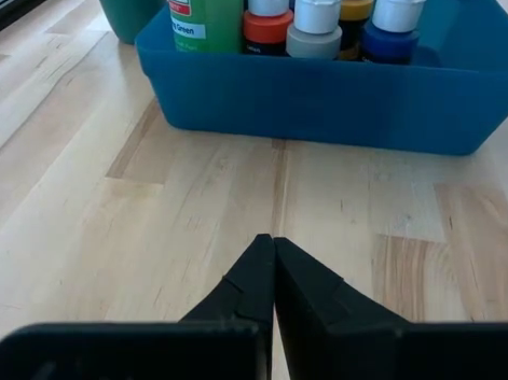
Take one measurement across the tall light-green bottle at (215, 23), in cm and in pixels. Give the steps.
Real size ≈ 4.6 cm
Opposite edges: (172, 23), (242, 23)
Size in the image = 242 - 172 = 70 px
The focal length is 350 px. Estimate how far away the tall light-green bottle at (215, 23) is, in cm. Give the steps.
Depth = focal length × real size / size in the image = 350 × 4.6 / 70 = 23.0 cm
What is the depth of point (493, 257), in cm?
19.3
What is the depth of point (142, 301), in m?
0.181
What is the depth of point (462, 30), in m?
0.311
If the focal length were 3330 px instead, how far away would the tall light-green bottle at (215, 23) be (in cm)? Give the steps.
Depth = focal length × real size / size in the image = 3330 × 4.6 / 70 = 218.8 cm
